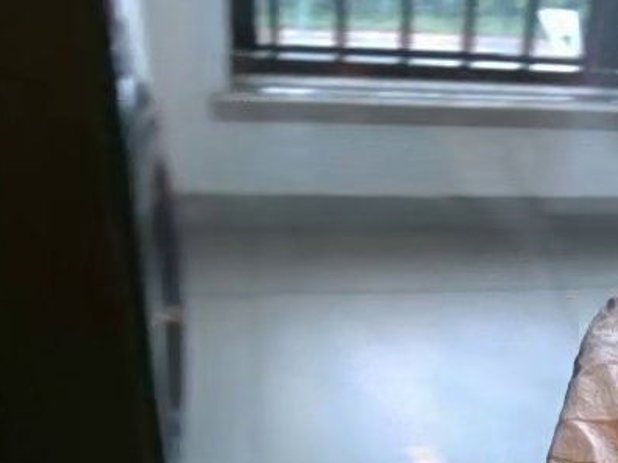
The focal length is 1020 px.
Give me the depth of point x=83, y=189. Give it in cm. 45.6 cm
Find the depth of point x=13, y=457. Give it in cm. 53.6 cm
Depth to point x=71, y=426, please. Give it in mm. 525 mm
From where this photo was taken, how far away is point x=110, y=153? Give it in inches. 17.5 in
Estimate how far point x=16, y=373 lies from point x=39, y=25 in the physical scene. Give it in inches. 6.6 in
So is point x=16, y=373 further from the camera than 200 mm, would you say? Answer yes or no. Yes
